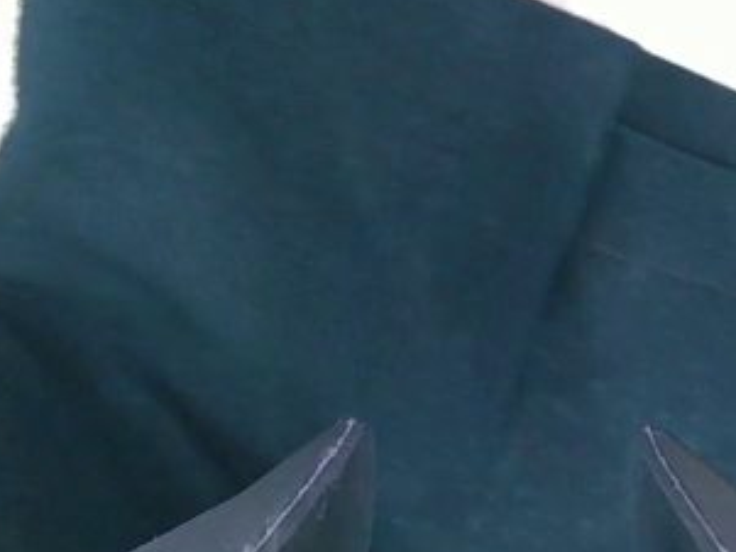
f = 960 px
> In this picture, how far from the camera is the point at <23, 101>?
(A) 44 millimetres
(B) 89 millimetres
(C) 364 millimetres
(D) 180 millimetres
D
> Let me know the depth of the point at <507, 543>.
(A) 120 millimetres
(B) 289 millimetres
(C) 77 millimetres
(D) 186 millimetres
D
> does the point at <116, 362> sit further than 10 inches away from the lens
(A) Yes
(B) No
B
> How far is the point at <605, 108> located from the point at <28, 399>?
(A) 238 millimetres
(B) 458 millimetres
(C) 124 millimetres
C
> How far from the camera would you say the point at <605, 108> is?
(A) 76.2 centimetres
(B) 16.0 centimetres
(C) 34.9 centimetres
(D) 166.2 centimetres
B
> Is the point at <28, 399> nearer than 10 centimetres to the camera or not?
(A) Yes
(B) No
B
